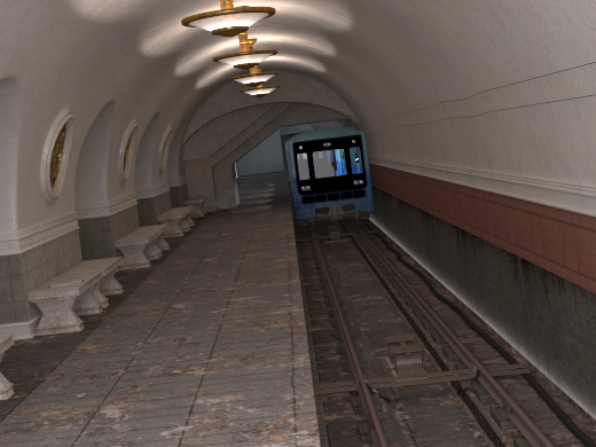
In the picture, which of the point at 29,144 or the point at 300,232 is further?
the point at 300,232

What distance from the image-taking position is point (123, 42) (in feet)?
44.2

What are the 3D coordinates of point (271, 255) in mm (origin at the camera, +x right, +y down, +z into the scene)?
(-465, 530, 17392)

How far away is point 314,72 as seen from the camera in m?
27.2

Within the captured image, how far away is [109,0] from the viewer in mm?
10899

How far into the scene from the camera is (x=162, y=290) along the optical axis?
14364mm

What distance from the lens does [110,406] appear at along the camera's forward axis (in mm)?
7923

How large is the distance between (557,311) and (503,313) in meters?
2.84

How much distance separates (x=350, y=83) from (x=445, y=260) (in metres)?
7.20

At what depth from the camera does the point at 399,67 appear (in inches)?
625

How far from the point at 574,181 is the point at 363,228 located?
22370mm

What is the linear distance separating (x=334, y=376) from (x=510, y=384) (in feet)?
7.27

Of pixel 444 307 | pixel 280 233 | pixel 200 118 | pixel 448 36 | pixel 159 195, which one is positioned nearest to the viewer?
pixel 448 36

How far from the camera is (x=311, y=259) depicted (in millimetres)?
24874

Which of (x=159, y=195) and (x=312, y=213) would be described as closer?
(x=159, y=195)

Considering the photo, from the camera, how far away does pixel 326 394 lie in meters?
11.8

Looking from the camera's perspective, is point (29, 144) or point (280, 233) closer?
point (29, 144)

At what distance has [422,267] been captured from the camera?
68.8 feet

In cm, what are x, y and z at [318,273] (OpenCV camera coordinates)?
(41, 104, 2174)

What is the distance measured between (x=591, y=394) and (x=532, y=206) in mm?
1982

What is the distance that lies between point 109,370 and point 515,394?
4.34 meters

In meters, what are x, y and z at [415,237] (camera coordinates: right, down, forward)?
(2.49, 0.29, 22.06)

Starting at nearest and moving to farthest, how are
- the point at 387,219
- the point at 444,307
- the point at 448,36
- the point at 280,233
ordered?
1. the point at 448,36
2. the point at 444,307
3. the point at 280,233
4. the point at 387,219
